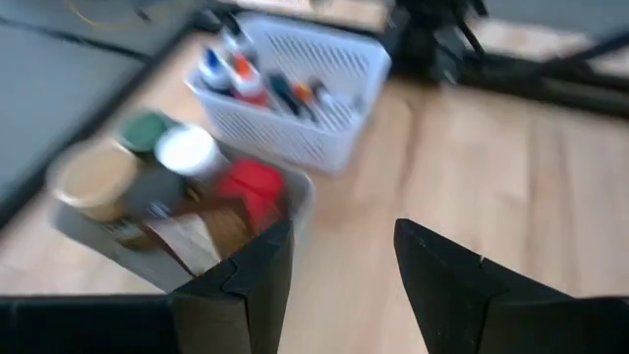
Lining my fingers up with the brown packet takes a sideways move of 0.094 m left.
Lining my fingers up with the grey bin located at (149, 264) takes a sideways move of 0.176 m left.
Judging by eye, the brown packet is 0.231 m from the camera.
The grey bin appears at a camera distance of 0.312 m.
